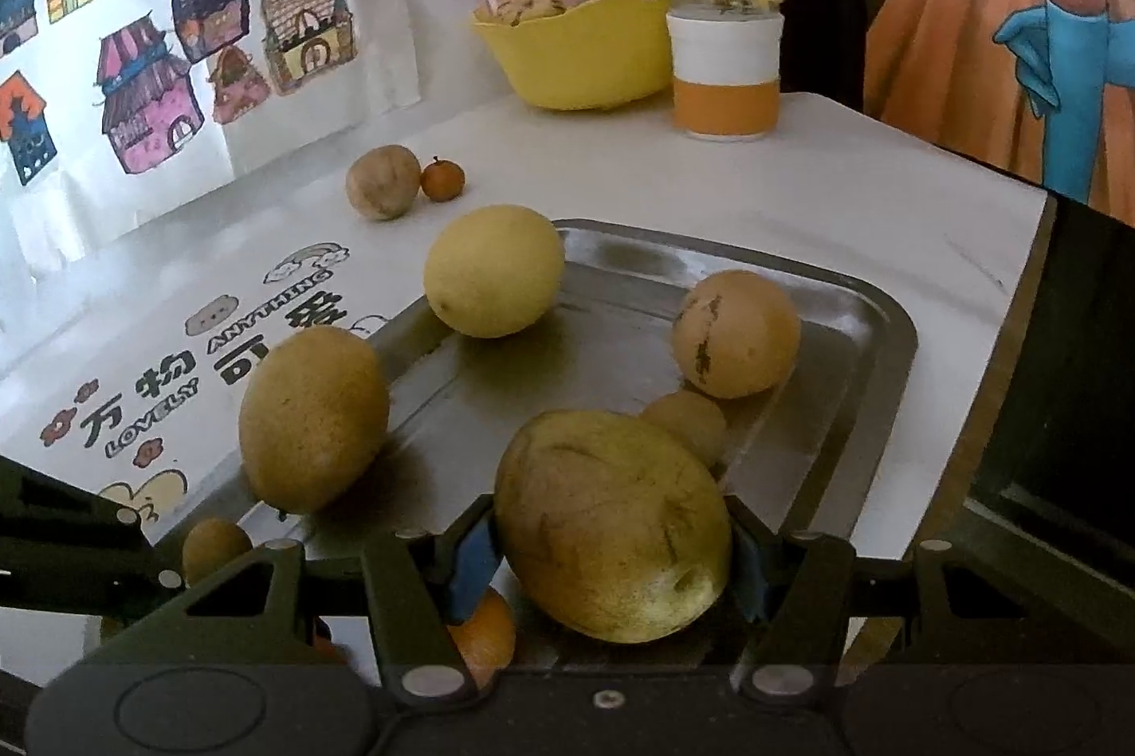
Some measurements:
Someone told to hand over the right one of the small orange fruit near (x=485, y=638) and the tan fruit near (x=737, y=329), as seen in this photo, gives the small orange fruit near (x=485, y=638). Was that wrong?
yes
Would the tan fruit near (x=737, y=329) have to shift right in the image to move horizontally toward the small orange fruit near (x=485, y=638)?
no
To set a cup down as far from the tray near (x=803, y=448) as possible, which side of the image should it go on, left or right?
left
